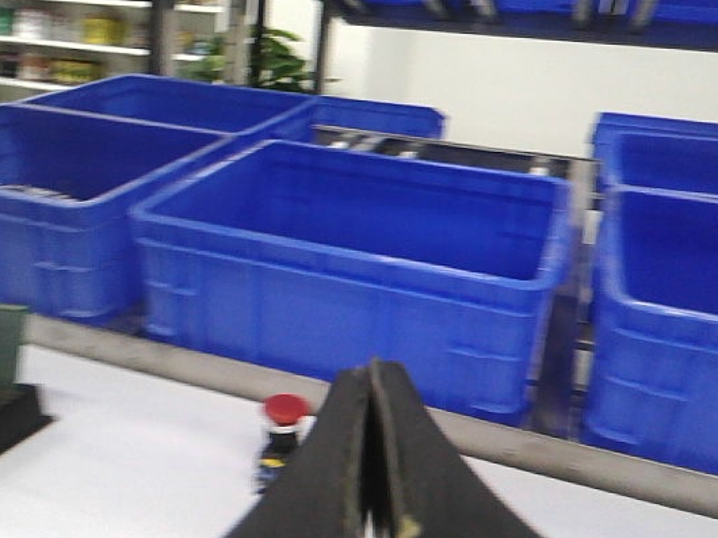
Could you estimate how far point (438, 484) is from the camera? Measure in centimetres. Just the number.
7.8
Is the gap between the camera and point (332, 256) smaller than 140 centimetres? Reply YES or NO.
YES
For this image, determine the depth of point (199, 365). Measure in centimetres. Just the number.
71.4
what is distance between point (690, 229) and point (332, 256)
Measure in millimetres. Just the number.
459
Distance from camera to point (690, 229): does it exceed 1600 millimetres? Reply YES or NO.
NO
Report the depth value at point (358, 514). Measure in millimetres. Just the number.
78
